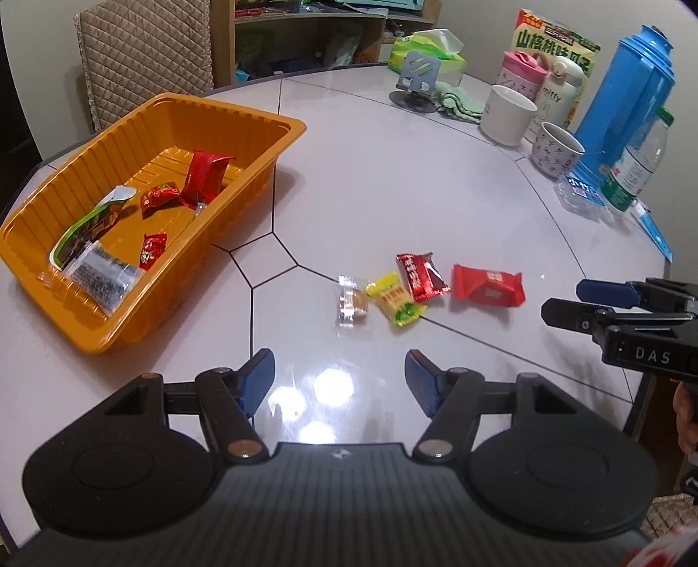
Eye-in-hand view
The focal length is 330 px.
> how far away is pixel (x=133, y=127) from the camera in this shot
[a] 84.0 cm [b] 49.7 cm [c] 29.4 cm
[c]
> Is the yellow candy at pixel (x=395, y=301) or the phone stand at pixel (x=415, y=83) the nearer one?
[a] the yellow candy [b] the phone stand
[a]
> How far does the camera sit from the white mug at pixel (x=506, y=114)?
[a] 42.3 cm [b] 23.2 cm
[a]
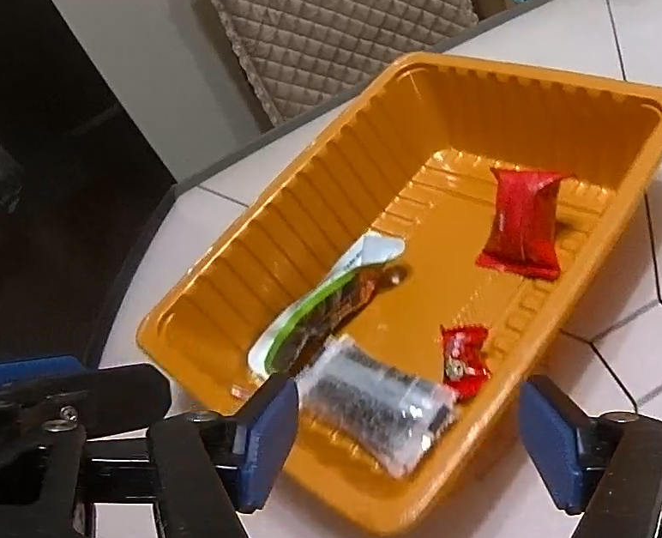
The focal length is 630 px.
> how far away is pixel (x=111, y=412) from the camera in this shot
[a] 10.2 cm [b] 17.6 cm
[b]
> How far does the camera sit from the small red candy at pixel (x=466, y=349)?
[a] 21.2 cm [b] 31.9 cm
[b]
